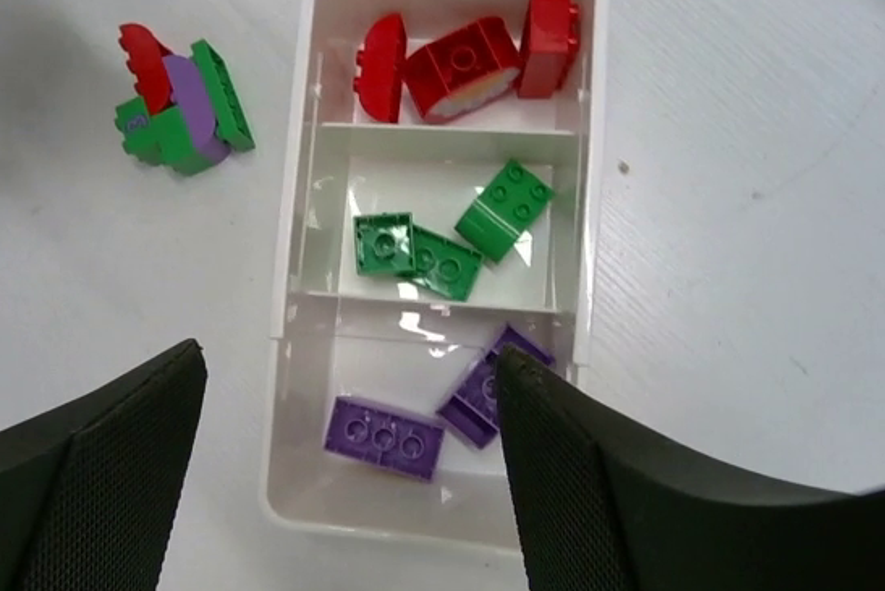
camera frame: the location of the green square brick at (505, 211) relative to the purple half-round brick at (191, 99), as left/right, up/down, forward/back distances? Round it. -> 18 cm to the right / 7 cm down / 4 cm back.
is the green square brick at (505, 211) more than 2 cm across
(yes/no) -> Yes.
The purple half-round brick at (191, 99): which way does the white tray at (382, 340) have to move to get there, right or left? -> Left.
